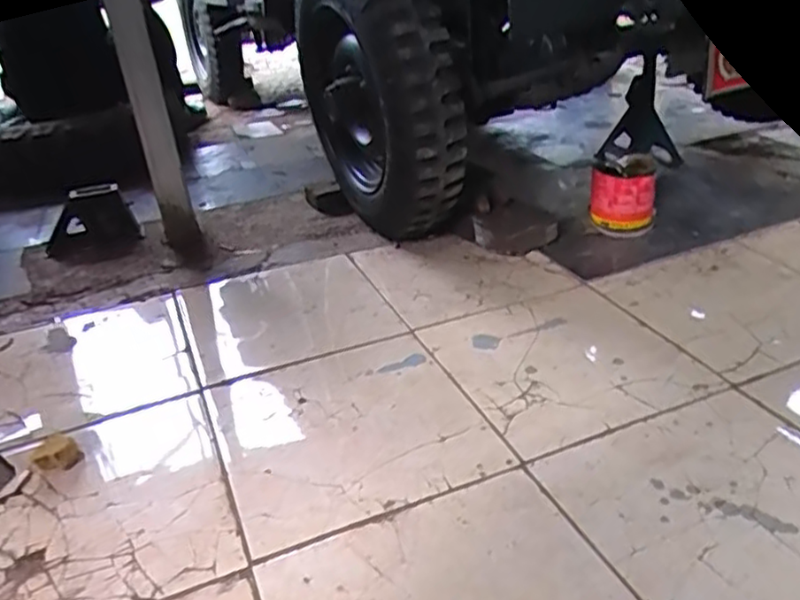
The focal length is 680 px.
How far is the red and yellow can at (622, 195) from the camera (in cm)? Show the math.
Edge pixels: (625, 155), (625, 237)
True span ≈ 20.0 cm
Span in pixels = 237 − 155 = 82 px
Distance from the camera = focal length × true span ÷ span in pixels = 680 × 20.0 ÷ 82 = 165.9 cm
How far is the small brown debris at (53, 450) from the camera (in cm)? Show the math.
Edge pixels: (30, 456), (83, 456)
True span ≈ 8.5 cm
Span in pixels = 83 − 30 = 53 px
Distance from the camera = focal length × true span ÷ span in pixels = 680 × 8.5 ÷ 53 = 109.1 cm
